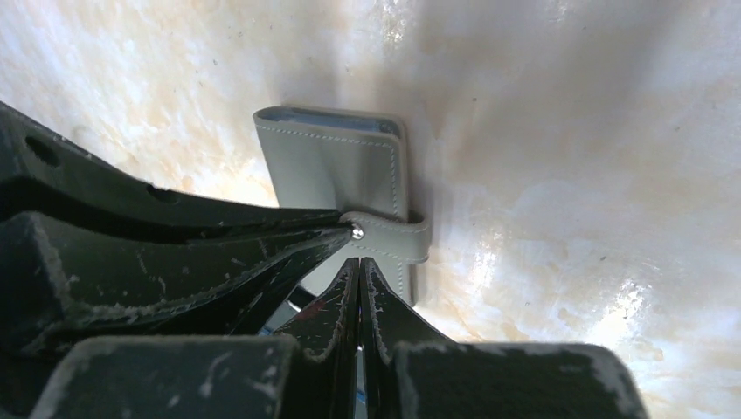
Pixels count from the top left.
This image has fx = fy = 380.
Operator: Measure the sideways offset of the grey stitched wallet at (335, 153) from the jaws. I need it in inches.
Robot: left 0.4 in
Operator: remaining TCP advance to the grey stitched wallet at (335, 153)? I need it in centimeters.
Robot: around 3.7 cm
